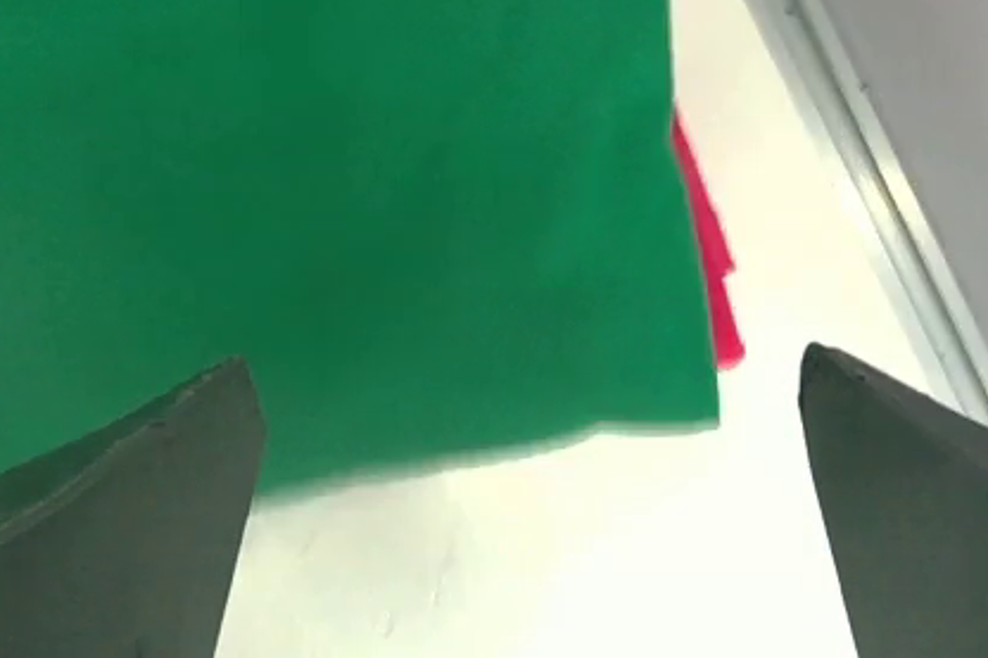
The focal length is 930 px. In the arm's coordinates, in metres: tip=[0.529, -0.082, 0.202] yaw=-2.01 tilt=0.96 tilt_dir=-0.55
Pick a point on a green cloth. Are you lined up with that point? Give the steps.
Green cloth: pixel (248, 29)
Spot straight below the gripper: (454, 346)
Error right in the picture ≈ -0.072 m
Error up in the picture ≈ 0.108 m
Picture right, in the arm's axes = (cos(yaw), sin(yaw)) = (cos(-2.01), sin(-2.01)) = (-0.425, -0.905)
Picture up, in the arm's axes = (-sin(yaw), cos(yaw)) = (0.905, -0.425)
Move = error right × picture right + error up × picture up = -0.072 × (-0.425, -0.905) + 0.108 × (0.905, -0.425) = (0.128, 0.019) m
Target = tip + move = (0.529, -0.082) + (0.128, 0.019) = (0.657, -0.063) m
Length of the move = √(0.128² + 0.019²) = 0.129 m
Lined up (within 0.02 m)? 0.129 ≥ 0.02, so no
